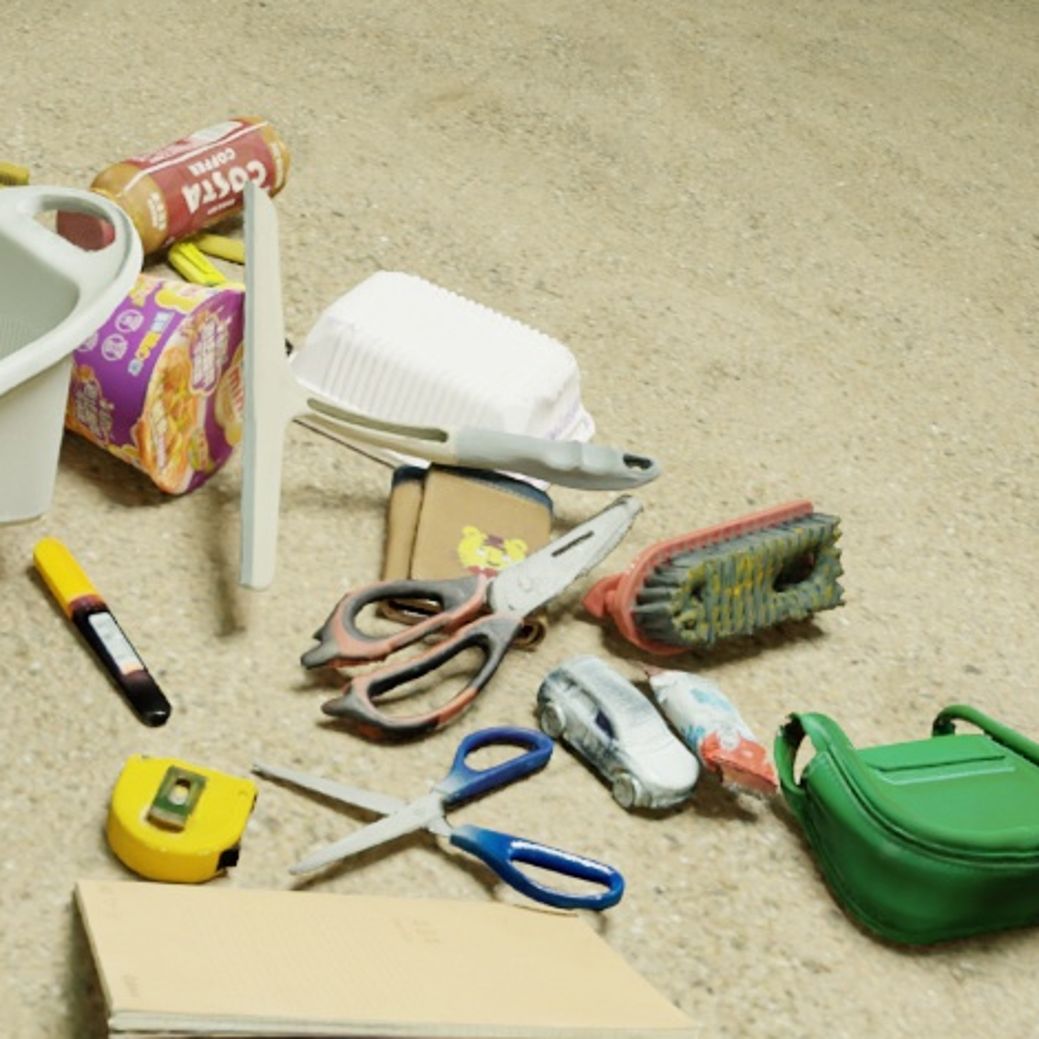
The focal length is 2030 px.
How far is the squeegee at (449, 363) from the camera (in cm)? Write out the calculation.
Edge pixels: (241, 466), (660, 466)
Actual size across the line of sight: about 22.1 cm
Size in the image = 660 - 241 = 419 px
Depth = focal length * actual size / size in the image = 2030 * 22.1 / 419 = 107.1 cm
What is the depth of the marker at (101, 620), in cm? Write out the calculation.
Edge pixels: (38, 541), (165, 723)
Actual size across the line of sight: about 10.3 cm
Size in the image = sqrt((165 - 38)^2 + (723 - 541)^2) = 222 px
Depth = focal length * actual size / size in the image = 2030 * 10.3 / 222 = 94.2 cm
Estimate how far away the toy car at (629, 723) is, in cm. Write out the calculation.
Edge pixels: (551, 670), (687, 801)
Actual size across the line of sight: about 8.9 cm
Size in the image = sqrt((687 - 551)^2 + (801 - 670)^2) = 189 px
Depth = focal length * actual size / size in the image = 2030 * 8.9 / 189 = 95.6 cm
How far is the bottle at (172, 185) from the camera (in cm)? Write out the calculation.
Edge pixels: (62, 235), (287, 147)
Actual size across the line of sight: about 14.9 cm
Size in the image = sqrt((287 - 62)^2 + (235 - 147)^2) = 242 px
Depth = focal length * actual size / size in the image = 2030 * 14.9 / 242 = 125.0 cm
